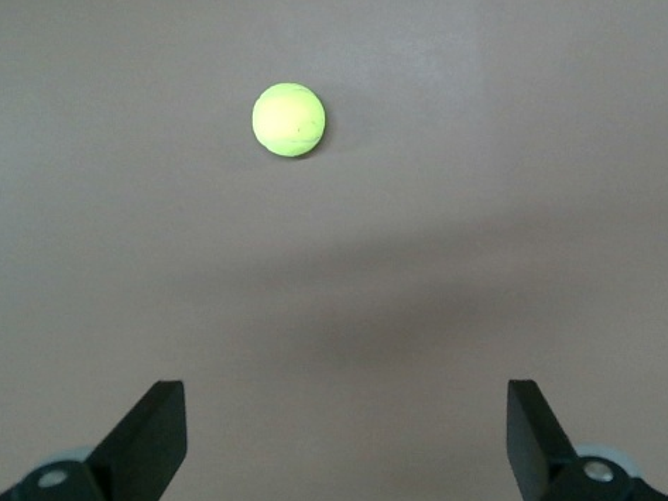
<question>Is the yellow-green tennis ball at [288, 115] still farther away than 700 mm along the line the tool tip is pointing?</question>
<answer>nope</answer>
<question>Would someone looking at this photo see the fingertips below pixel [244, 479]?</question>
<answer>nope</answer>
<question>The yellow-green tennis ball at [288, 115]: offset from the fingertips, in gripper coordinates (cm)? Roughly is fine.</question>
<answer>left 8, up 10, forward 37</answer>
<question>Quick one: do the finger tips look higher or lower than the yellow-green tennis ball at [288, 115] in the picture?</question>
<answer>lower</answer>
